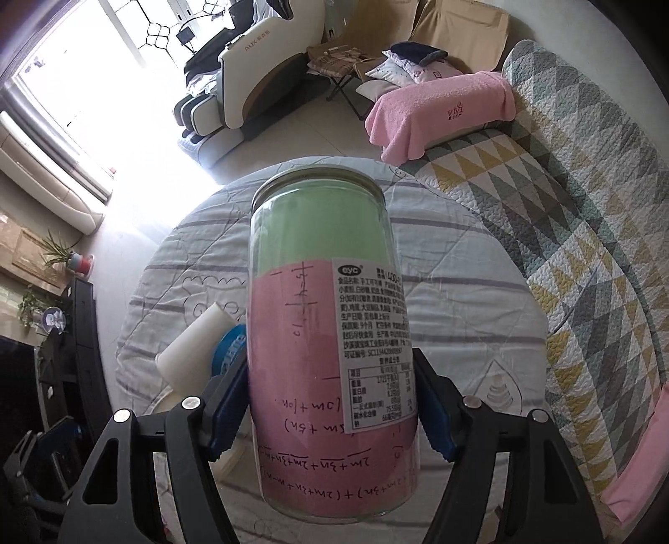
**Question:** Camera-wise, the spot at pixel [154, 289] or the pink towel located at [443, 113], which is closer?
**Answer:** spot at pixel [154, 289]

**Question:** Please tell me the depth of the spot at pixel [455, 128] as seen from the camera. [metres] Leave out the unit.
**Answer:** 0.661

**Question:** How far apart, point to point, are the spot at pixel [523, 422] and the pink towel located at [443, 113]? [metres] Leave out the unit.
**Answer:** 0.830

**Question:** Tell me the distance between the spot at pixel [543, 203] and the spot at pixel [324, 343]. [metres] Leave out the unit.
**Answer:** 0.937

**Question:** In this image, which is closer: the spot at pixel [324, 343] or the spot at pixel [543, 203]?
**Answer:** spot at pixel [324, 343]

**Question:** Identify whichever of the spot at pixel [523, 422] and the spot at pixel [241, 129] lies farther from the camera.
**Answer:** spot at pixel [241, 129]

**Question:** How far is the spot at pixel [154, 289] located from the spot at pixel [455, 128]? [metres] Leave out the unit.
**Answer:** 0.919

